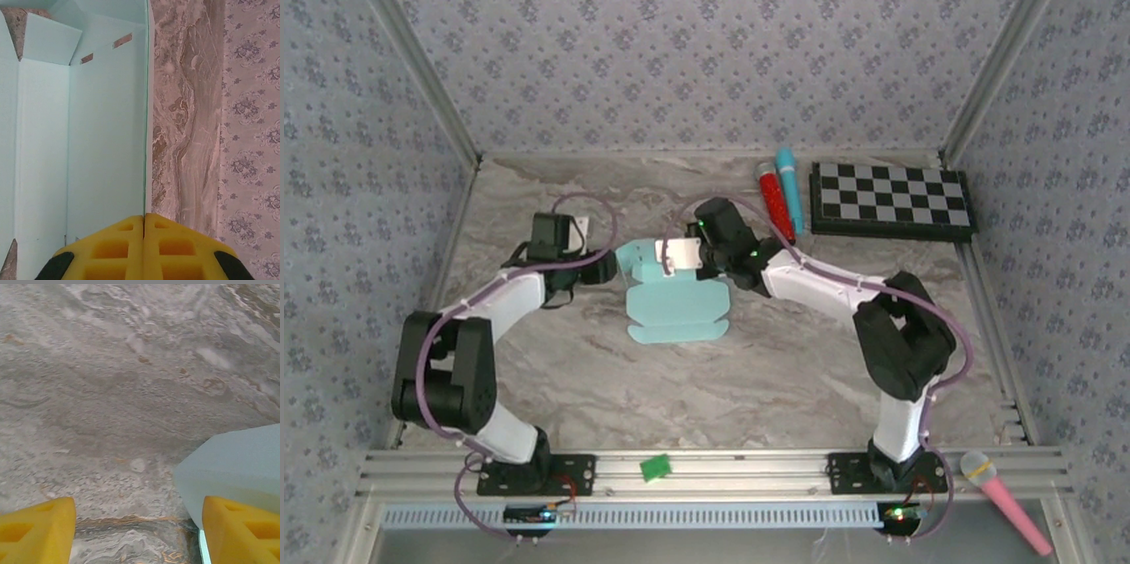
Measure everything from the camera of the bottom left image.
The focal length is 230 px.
**Question:** What distance is there between the point at <215, 313> and the point at <236, 377> in inches? Digits only.
**Answer:** 2.5

**Question:** Please determine how far apart the point at <97, 369> and the point at <144, 468> are. (in inches) Digits only.
**Answer:** 3.2

**Question:** Is it the point at <236, 377> or the point at <97, 369> that's farther from the camera?
**Answer:** point at <236, 377>

**Question:** Check which of the point at <215, 313> and the point at <144, 468> is farther from the camera.
**Answer:** point at <215, 313>

**Question:** Please report the distance between the lens and the point at <67, 500>. (in inches) Digits only.
**Answer:** 3.3

**Question:** Kindly provide the distance between the point at <67, 500> and the point at <31, 388>. (in inches) Digits only.
**Answer:** 4.1

**Question:** Checking: how far is the point at <157, 478> from my camera right now in inches? Digits only.
**Answer:** 6.6

**Question:** Tell me the distance from the camera to the point at <31, 388>. (in inches) Digits only.
**Answer:** 6.2

